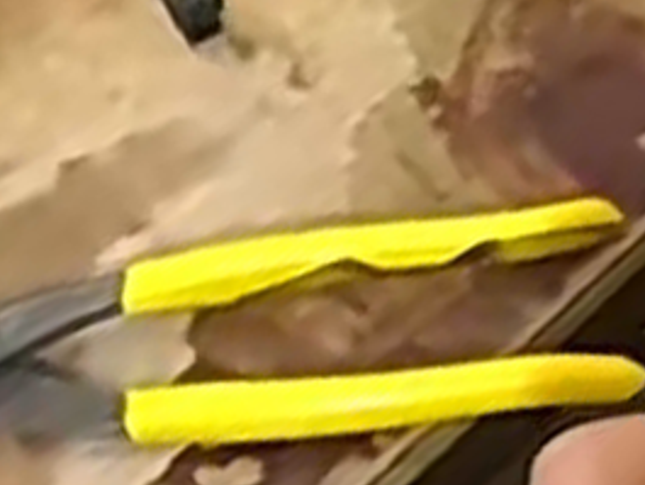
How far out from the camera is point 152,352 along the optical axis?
1.398 ft

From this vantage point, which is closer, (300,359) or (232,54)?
(300,359)

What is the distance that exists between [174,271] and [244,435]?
0.130 ft

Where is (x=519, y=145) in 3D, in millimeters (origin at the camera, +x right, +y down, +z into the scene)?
(46, -23, 450)

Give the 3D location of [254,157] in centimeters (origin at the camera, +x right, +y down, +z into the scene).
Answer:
(-1.6, -2.0, 45.5)

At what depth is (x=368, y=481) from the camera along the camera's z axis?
1.340 ft

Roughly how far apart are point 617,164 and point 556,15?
47mm

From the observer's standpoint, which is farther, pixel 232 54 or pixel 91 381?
pixel 232 54

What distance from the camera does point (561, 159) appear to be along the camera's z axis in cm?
44.6

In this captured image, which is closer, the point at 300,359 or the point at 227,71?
the point at 300,359

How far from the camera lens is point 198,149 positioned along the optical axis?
0.458 meters

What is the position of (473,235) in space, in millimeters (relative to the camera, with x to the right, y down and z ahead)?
(33, -2, 422)

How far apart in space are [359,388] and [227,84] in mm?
97

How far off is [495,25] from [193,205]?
87mm

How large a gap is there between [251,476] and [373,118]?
0.097m

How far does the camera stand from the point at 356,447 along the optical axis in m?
0.408

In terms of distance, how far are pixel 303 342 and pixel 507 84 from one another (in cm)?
8.4

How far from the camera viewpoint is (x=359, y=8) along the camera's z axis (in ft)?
1.561

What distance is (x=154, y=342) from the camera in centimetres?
42.8

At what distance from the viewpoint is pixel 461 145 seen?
0.450 meters

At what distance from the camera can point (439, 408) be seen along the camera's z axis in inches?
15.97
